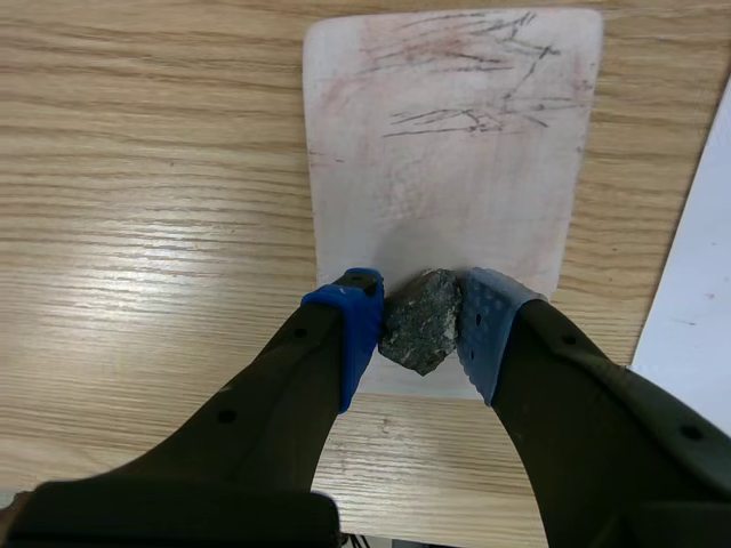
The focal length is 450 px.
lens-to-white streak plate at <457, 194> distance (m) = 0.103
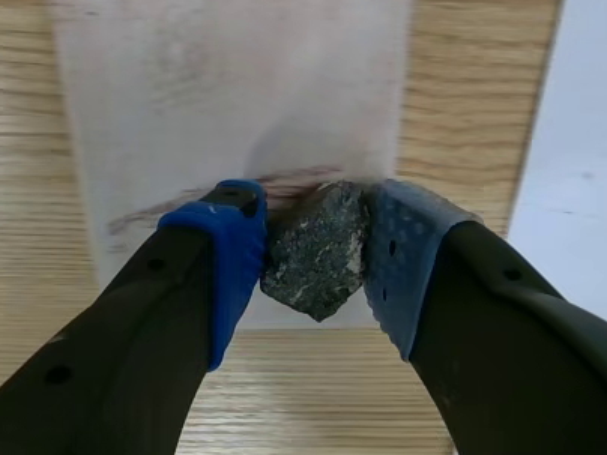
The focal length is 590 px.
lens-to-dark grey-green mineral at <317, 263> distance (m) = 0.130
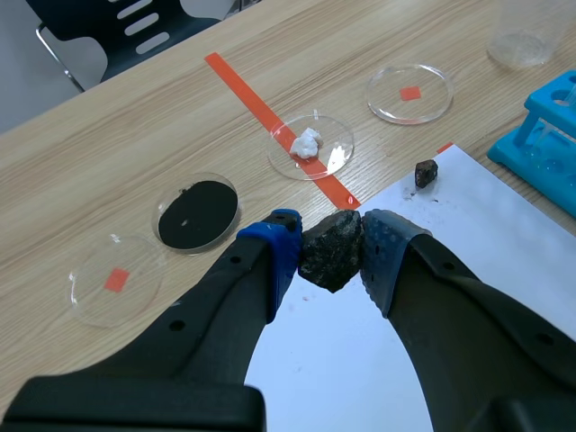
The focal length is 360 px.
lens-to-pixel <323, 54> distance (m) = 0.445
